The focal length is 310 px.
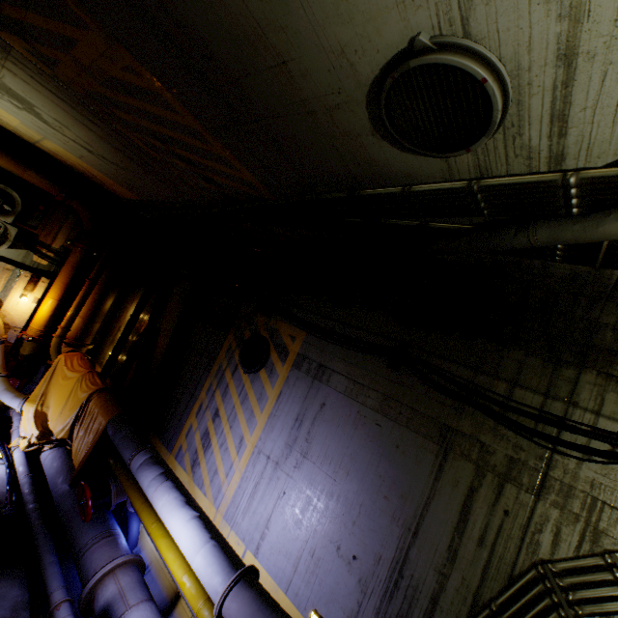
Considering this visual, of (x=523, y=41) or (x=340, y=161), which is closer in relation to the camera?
(x=523, y=41)

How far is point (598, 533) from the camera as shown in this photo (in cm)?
309

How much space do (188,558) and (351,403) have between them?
3.09 metres

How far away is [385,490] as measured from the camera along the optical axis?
14.0ft

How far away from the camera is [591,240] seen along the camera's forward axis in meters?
2.23

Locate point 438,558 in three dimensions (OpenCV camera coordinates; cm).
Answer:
(156, 299, 370)

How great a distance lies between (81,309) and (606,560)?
1149 cm

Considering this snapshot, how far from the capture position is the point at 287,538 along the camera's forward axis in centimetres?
479

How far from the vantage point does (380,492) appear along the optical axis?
169 inches

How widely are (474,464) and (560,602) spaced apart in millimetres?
1299

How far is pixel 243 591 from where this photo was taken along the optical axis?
12.1 feet

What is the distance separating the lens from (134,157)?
561 centimetres

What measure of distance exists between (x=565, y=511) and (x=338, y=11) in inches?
191

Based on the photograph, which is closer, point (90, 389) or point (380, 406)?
point (380, 406)

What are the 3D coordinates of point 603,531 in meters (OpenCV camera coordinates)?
(2.94, 2.22, 3.08)

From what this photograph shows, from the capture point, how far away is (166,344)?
27.8 feet

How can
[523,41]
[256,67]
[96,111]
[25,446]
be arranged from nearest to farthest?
[523,41]
[256,67]
[96,111]
[25,446]

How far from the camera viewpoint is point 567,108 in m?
1.74

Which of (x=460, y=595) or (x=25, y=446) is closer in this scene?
(x=460, y=595)

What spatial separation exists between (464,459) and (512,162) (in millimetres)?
3431

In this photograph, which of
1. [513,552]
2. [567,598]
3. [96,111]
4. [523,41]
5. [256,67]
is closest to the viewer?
[523,41]

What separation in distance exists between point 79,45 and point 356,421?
566 centimetres

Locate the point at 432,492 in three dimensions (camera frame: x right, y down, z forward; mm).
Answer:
(1581, 2363, 3969)
